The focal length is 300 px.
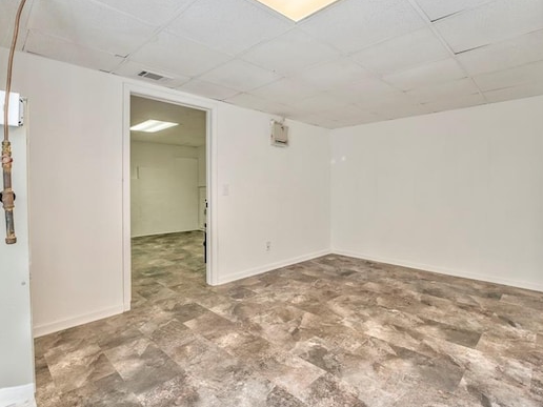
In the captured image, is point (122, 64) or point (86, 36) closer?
point (86, 36)

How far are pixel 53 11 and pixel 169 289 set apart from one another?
2.91 m

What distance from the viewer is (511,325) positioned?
271 centimetres

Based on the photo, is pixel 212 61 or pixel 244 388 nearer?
pixel 244 388

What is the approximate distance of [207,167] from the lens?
3825mm

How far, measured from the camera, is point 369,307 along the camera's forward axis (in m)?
3.11

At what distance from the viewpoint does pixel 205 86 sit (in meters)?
3.28

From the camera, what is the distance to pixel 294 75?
2954 millimetres

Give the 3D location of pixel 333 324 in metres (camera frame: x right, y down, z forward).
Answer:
(0.55, 1.09, 2.74)

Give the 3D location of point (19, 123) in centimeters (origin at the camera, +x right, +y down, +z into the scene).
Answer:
(-113, -36, 133)

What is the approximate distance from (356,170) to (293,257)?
186 cm

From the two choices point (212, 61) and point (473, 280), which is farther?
point (473, 280)

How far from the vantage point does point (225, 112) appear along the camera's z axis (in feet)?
12.8

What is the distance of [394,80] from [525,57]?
1.04 meters

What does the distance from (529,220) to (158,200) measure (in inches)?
293

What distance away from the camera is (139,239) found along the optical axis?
7239 mm

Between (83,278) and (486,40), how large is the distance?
3.90 meters

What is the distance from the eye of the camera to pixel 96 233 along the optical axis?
285 centimetres

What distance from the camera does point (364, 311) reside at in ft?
9.86

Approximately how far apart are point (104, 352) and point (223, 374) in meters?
0.97

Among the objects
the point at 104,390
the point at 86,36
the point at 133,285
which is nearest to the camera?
the point at 104,390

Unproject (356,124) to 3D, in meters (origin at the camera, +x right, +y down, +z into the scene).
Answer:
(1.44, -1.34, 5.12)

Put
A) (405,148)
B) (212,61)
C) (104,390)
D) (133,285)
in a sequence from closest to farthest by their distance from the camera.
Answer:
(104,390), (212,61), (133,285), (405,148)
